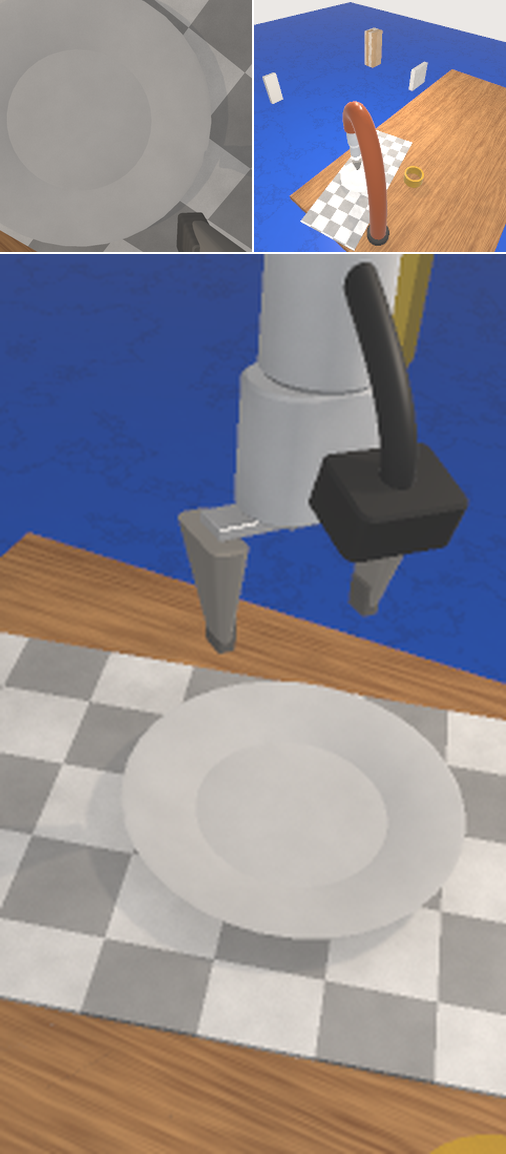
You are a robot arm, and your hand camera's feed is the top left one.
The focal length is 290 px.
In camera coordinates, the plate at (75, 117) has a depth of 217 mm.
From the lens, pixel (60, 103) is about 214 mm away.
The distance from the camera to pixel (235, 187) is 246 mm.
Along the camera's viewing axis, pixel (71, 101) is 214 mm out.
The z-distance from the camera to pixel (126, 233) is 228 mm.
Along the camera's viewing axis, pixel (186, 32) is 215 mm out.
